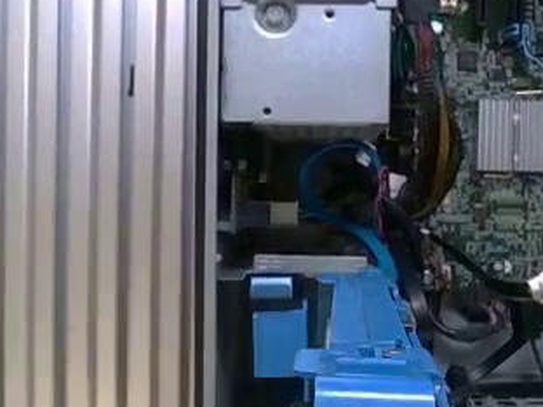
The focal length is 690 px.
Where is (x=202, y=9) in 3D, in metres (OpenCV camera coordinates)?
(-0.025, -0.070, 0.253)

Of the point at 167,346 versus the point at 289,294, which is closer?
the point at 289,294

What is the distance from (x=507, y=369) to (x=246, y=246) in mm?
201

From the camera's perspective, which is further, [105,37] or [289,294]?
[105,37]

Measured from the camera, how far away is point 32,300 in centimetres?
43.2

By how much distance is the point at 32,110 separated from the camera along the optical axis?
16.97 inches

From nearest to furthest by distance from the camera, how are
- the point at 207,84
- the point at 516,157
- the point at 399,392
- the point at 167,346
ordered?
the point at 399,392 < the point at 207,84 < the point at 516,157 < the point at 167,346

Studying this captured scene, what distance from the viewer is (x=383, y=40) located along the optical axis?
253 millimetres

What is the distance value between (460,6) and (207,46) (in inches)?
7.79

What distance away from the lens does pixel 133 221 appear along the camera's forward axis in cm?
42.7

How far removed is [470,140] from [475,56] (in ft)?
0.156

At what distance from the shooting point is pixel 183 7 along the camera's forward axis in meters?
0.425

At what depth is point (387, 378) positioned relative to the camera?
11.7 cm

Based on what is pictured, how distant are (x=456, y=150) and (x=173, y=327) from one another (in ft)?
0.675

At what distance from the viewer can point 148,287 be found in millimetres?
425

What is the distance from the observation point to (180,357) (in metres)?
0.424

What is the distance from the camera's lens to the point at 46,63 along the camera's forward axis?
42.8 cm

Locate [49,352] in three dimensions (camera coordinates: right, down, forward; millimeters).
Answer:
(-136, 92, 428)

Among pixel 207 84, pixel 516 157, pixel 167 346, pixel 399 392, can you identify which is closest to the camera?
pixel 399 392

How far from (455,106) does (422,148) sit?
7.8 centimetres

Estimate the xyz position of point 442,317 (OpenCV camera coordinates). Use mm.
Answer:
(100, 66, 393)

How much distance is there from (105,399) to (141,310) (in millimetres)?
60

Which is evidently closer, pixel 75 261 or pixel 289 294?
pixel 289 294
